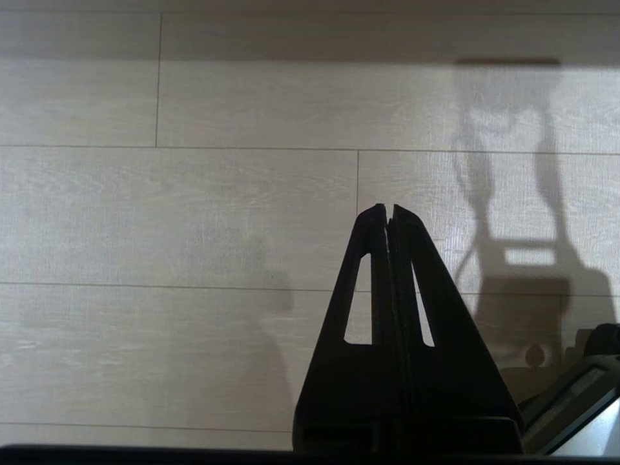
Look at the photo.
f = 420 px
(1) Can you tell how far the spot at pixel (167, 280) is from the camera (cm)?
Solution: 61.2 centimeters
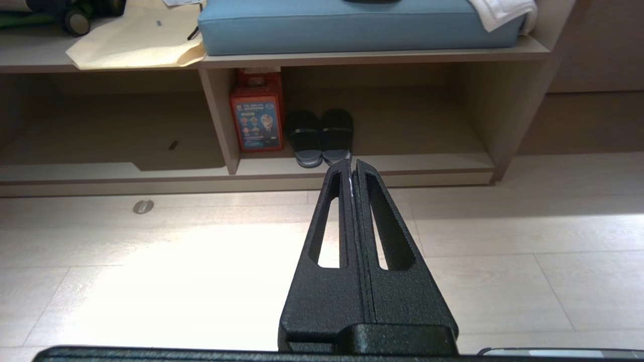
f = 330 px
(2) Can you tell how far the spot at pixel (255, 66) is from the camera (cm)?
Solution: 73.9 centimeters
